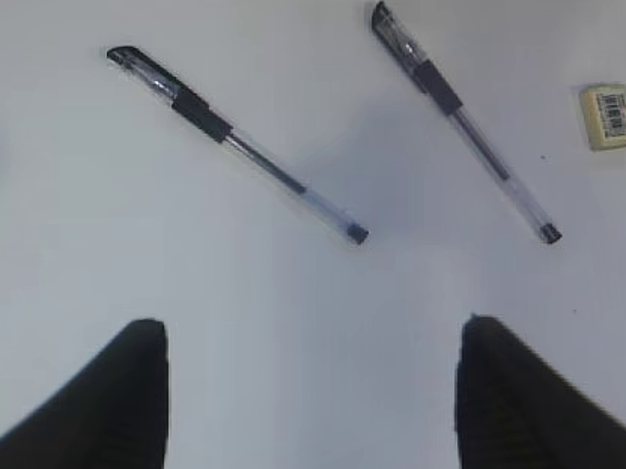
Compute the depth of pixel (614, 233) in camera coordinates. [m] 0.389 m
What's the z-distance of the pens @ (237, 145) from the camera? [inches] 13.8 in
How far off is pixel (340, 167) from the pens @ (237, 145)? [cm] 5.2 cm
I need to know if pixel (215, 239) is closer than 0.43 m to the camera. Yes
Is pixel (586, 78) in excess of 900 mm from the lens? No
